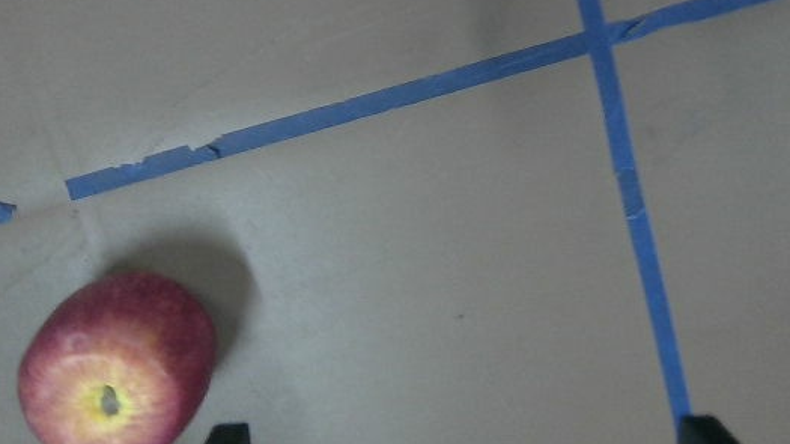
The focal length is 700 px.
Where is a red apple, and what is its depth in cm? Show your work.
Position in the image: (119, 363)
Edge pixels: (51, 316), (185, 423)
Size in the image = sqrt((185 - 51)^2 + (423 - 316)^2) = 171 px
Actual size ≈ 6.8 cm
Distance = focal length * actual size / size in the image = 700 * 6.8 / 171 = 27.8 cm
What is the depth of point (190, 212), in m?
0.320
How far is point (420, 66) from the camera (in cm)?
31.0
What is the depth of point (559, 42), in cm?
31.0
